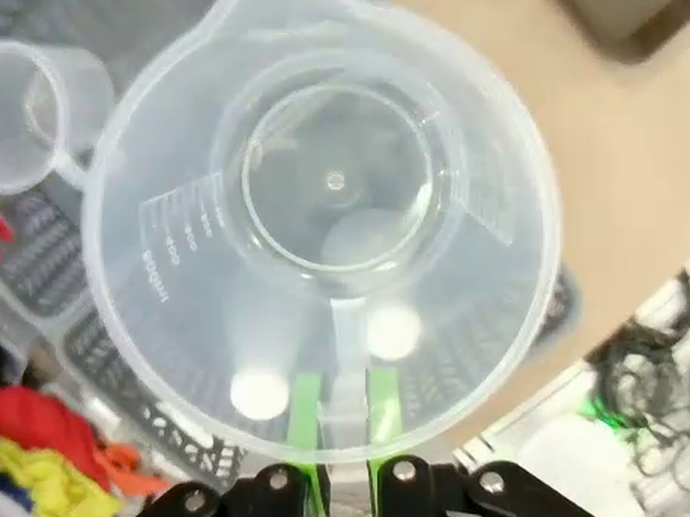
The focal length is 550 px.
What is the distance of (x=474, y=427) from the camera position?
535mm

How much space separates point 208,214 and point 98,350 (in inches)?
10.33

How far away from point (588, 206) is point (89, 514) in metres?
1.519

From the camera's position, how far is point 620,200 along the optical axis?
45.9 centimetres

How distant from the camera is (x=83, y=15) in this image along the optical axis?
1.208 feet

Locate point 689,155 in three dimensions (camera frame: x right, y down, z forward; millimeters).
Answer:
(333, -97, 447)

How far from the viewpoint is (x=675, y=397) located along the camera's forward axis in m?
0.711

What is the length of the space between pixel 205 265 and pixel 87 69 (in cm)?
27.6

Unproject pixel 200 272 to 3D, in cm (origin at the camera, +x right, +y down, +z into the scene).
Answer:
(-4.0, 0.4, 14.7)

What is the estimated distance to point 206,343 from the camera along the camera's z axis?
0.131 meters

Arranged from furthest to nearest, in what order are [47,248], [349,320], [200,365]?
[47,248] → [349,320] → [200,365]

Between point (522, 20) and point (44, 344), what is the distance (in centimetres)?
141.3

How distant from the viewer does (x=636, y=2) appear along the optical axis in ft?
1.278

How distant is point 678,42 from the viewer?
408mm

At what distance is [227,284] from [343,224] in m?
0.063

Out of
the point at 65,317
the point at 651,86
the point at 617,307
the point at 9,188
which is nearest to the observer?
the point at 9,188

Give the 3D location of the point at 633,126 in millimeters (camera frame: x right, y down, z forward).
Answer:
(261, -117, 435)

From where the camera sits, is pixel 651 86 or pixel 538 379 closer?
pixel 651 86

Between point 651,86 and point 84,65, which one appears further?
point 651,86

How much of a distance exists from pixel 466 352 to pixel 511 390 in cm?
43.8

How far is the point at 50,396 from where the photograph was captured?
1344 mm

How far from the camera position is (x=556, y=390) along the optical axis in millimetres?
691

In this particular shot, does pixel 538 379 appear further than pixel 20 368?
No
